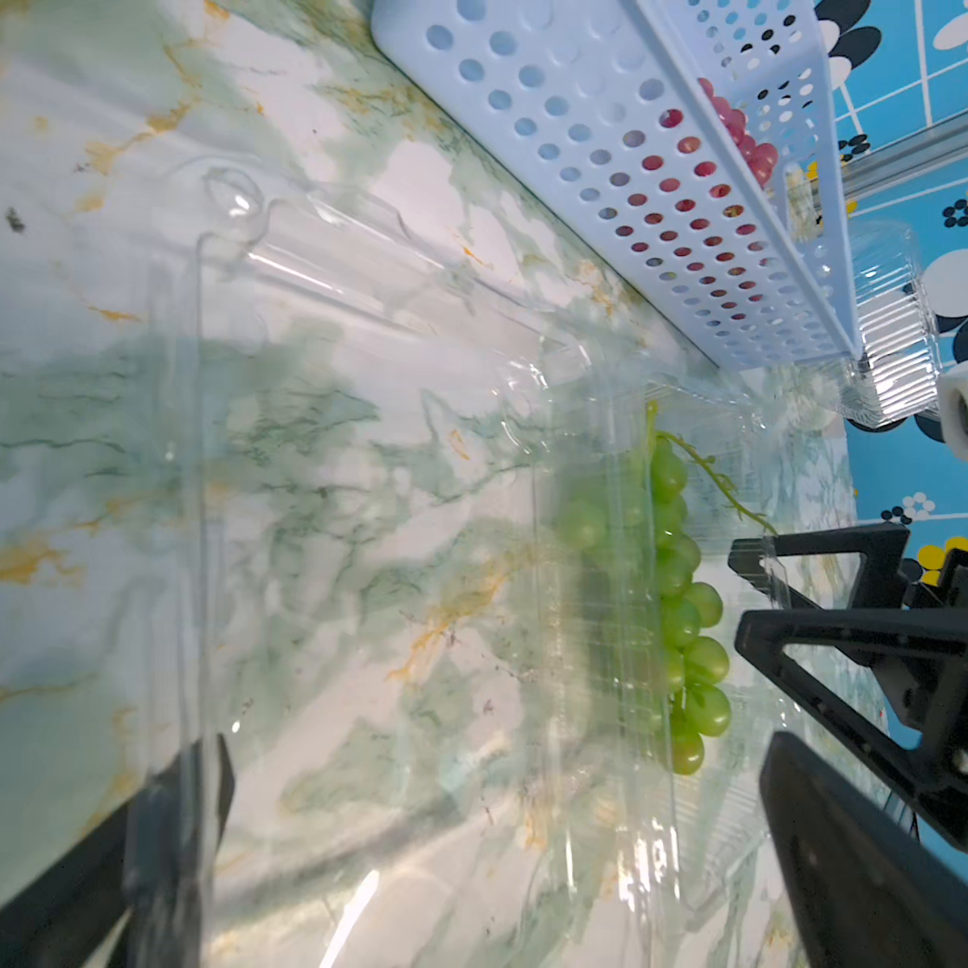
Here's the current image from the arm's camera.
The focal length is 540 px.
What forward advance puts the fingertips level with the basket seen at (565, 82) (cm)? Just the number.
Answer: 16.3
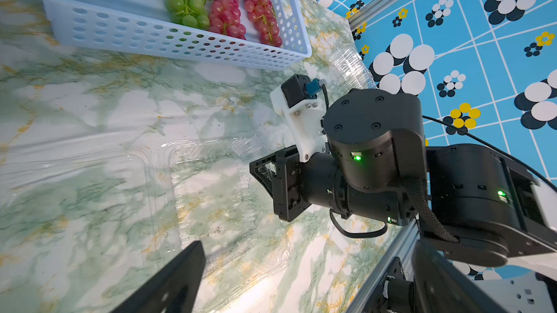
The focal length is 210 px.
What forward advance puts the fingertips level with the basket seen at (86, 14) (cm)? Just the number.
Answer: 15.3
